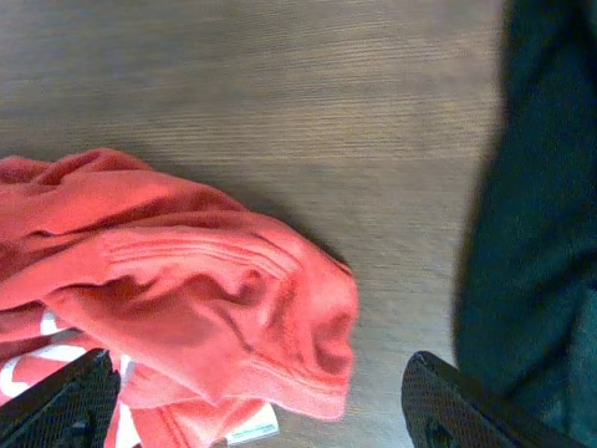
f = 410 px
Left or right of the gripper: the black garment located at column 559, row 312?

right

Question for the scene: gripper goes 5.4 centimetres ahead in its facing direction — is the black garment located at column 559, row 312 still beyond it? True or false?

true

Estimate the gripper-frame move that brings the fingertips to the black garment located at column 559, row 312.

14.1 centimetres right, 4.6 centimetres down, 8.4 centimetres forward

